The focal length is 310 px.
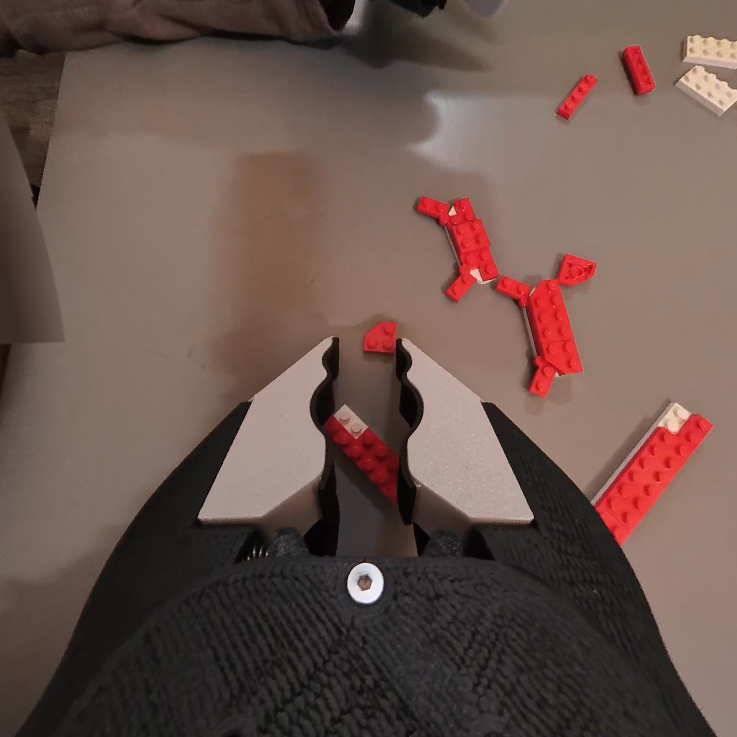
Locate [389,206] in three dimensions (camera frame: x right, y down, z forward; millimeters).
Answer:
(12, -93, 177)

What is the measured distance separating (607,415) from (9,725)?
0.971 feet

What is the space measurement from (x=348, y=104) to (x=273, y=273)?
0.120 meters

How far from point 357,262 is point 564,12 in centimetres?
22.3

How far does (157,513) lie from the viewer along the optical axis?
0.212 ft

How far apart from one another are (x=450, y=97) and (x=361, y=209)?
0.312ft

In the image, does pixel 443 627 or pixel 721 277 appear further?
pixel 721 277

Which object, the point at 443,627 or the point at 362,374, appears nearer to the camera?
the point at 443,627

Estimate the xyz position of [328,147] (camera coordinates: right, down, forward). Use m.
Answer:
(-0.024, -0.133, 0.186)

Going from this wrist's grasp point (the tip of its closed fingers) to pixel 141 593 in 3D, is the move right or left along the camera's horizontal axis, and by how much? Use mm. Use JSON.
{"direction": "left", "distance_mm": 38}

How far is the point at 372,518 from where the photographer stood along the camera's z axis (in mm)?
144

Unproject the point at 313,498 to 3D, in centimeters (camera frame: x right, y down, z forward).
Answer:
(-1.3, 2.9, 7.0)

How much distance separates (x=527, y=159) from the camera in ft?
0.594

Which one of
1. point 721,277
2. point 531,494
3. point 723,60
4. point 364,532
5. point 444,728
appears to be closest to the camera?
point 444,728

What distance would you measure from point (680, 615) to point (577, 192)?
0.211 metres

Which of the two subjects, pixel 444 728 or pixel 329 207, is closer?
pixel 444 728

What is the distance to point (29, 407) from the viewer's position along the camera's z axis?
157 millimetres

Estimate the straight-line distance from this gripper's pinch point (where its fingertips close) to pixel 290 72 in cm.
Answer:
18.8

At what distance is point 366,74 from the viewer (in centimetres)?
19.6

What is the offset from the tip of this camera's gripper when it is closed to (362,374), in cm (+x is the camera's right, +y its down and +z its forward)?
(-0.3, 1.6, 0.5)

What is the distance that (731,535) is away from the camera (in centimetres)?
13.9

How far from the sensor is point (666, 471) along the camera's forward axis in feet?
0.455

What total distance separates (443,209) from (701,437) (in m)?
0.164

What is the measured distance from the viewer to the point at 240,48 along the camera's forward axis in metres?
0.202

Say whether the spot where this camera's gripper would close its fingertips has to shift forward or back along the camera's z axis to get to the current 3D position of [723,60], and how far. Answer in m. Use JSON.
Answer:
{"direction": "forward", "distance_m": 0.034}

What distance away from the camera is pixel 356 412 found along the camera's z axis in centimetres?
15.4

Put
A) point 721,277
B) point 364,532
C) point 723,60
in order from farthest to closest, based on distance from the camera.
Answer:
point 723,60 → point 721,277 → point 364,532
